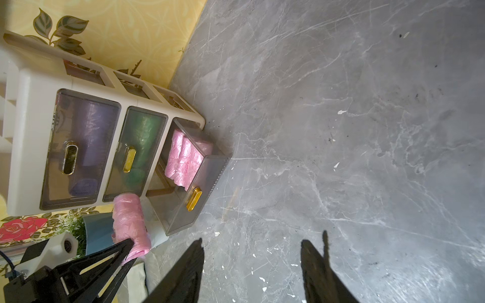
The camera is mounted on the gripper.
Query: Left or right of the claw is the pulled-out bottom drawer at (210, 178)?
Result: From what I can see, left.
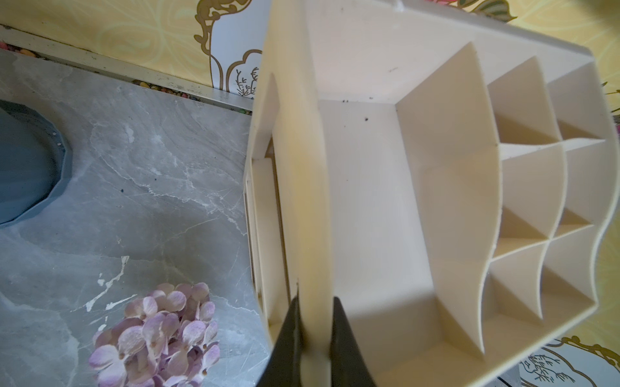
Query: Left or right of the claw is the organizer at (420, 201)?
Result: From what I can see, right.
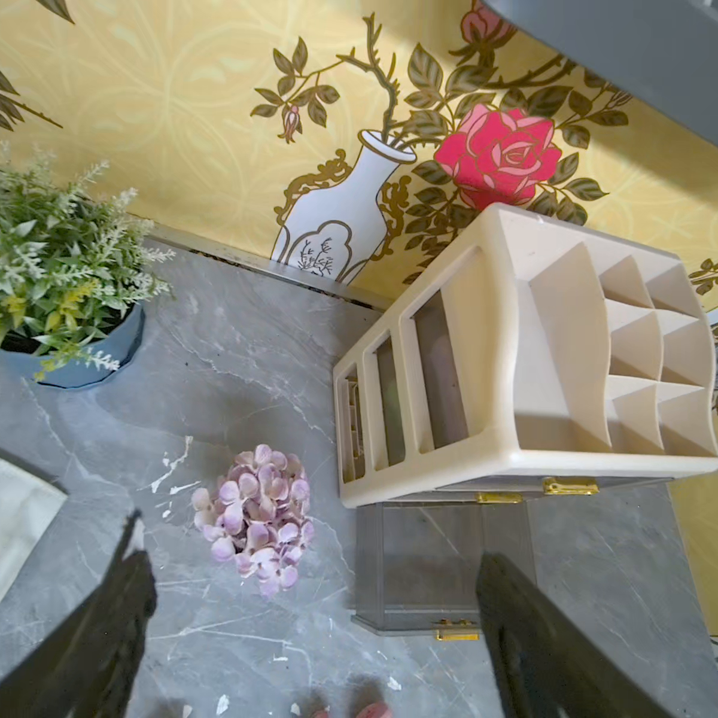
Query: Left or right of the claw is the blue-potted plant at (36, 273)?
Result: From what I can see, left.
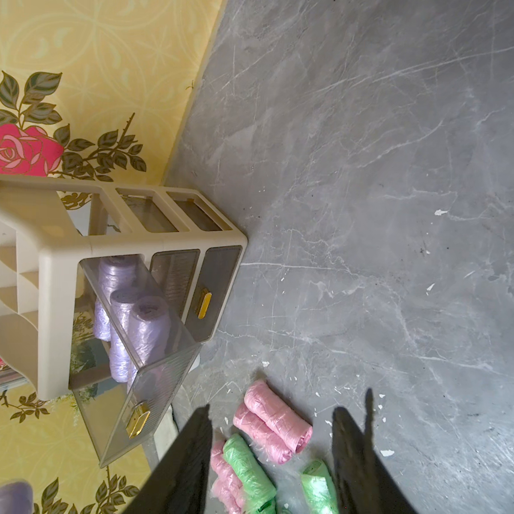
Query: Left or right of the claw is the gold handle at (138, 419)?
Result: From what I can see, left.
